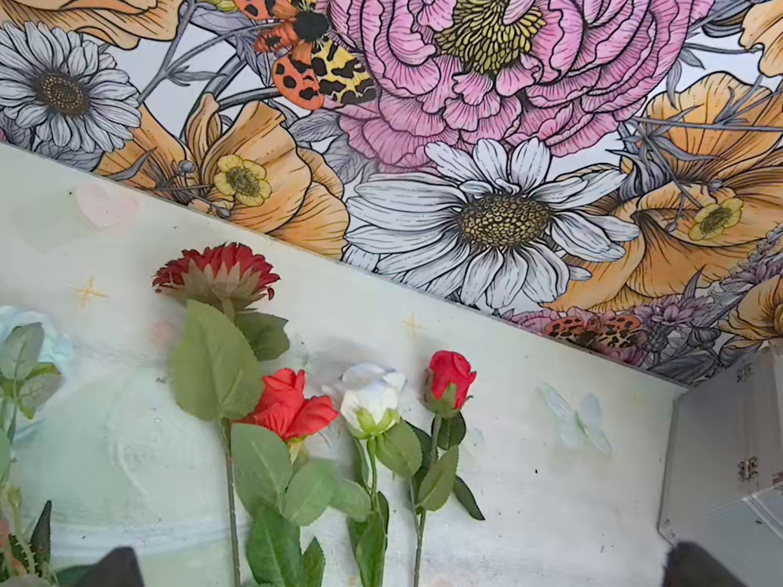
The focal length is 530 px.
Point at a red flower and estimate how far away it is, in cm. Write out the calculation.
Position in the image: (287, 413)
Edges: (263, 392), (328, 424)
Size in the image = √((328 − 263)² + (424 − 392)²) = 72 px
Actual size ≈ 5.6 cm
Depth = focal length × actual size / size in the image = 530 × 5.6 / 72 = 41.2 cm
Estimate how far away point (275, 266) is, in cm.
56.5
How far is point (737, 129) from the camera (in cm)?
54.2
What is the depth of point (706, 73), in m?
0.495
